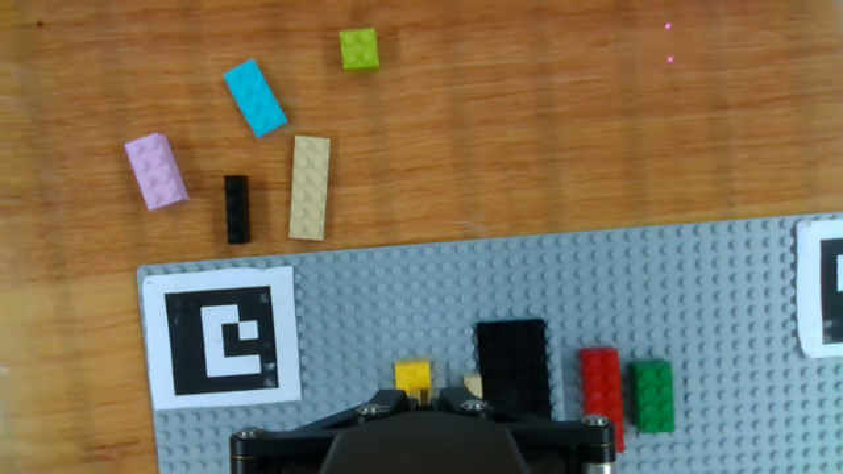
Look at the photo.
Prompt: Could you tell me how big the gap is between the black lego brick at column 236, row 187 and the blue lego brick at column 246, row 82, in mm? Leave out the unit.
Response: 20

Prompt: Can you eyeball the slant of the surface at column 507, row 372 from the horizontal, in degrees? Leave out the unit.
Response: 2

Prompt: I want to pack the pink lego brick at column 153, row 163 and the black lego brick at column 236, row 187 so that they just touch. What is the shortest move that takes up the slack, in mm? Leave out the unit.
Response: 18

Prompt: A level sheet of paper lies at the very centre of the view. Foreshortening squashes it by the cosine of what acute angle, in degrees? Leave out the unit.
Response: 4

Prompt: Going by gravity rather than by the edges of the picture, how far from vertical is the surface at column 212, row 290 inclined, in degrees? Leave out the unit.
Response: 90

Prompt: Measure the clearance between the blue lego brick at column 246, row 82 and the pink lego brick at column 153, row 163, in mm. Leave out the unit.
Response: 36

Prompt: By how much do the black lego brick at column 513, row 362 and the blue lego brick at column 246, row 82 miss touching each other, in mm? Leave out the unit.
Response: 131

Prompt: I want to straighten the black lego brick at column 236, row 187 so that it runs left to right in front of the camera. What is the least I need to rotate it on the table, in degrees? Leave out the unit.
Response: 89

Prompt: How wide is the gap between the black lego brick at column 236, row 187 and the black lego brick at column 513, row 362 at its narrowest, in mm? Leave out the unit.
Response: 115

